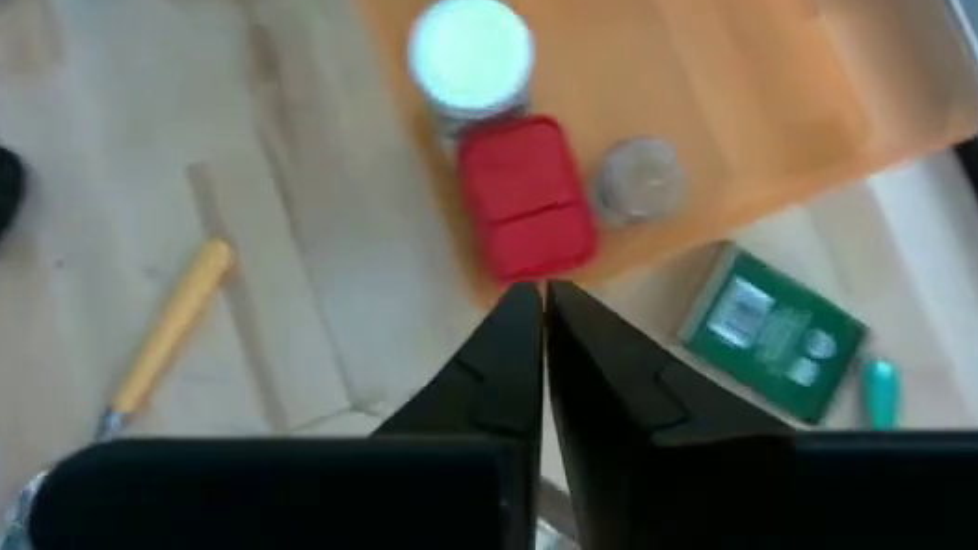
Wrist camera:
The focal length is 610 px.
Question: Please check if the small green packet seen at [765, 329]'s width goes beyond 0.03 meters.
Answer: Yes

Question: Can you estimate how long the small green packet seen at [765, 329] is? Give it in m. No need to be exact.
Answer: 0.08

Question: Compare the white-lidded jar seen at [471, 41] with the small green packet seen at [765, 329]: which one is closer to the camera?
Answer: white-lidded jar

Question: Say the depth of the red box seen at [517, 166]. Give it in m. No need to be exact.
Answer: 0.25

